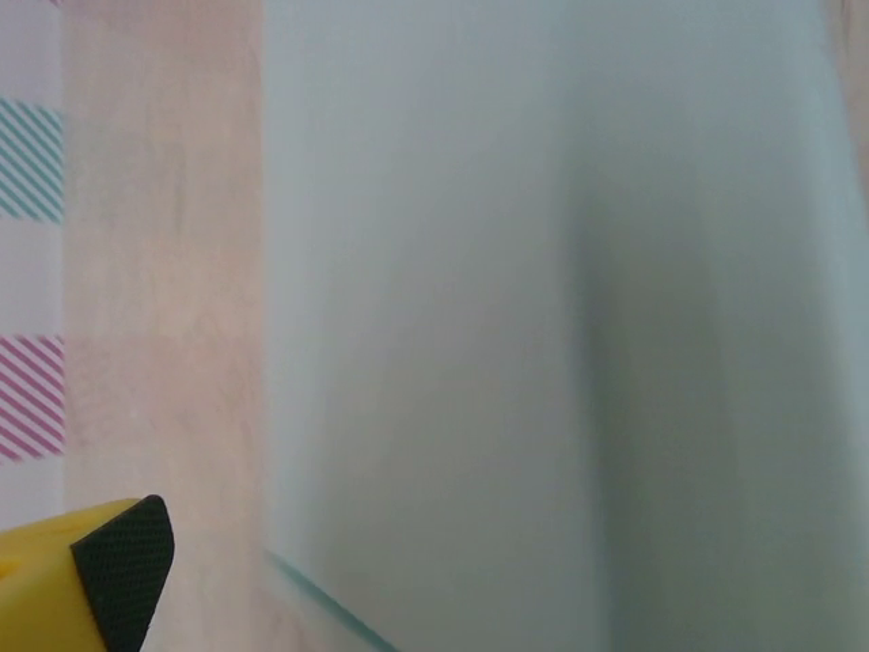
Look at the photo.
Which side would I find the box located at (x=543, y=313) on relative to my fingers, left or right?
Confirmed: right.
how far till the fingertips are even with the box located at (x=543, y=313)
The box located at (x=543, y=313): 49 mm.
